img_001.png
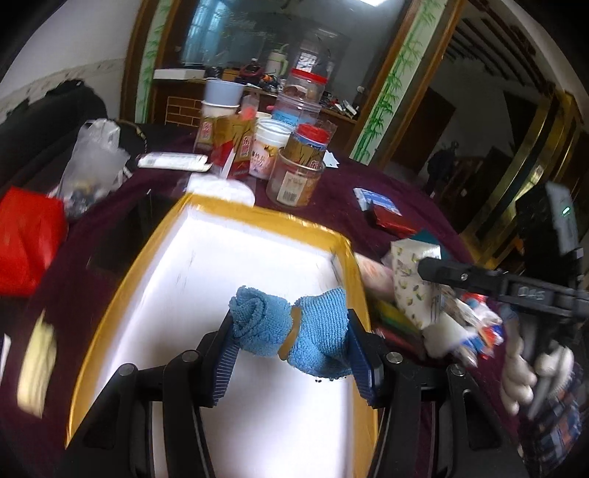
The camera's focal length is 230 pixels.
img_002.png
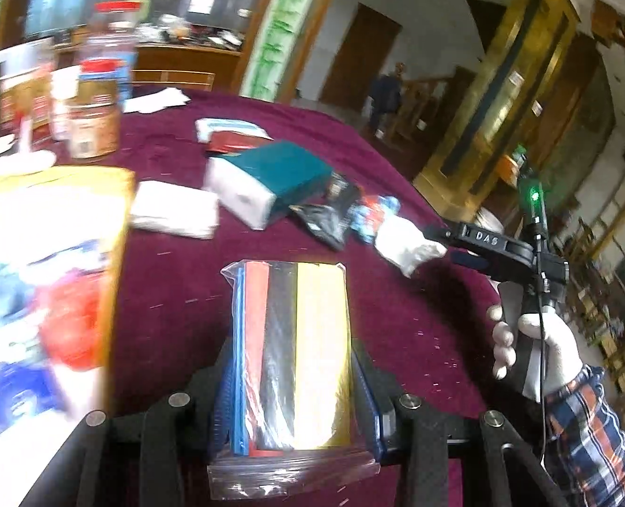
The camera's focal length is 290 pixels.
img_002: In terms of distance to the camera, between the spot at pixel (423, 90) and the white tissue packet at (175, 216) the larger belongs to the spot at pixel (423, 90).
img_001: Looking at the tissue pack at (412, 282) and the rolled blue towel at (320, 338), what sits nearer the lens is the rolled blue towel.
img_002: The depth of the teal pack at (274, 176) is 308 mm.
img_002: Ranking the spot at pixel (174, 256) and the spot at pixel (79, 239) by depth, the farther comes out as the spot at pixel (174, 256).
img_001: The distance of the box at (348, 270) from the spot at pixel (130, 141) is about 1149 mm.
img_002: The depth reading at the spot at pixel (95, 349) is 136 mm.
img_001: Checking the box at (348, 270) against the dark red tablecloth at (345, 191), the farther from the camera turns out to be the dark red tablecloth.
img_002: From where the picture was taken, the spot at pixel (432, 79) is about 2785 mm away.
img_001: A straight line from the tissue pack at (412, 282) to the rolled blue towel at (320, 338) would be 117 mm long.
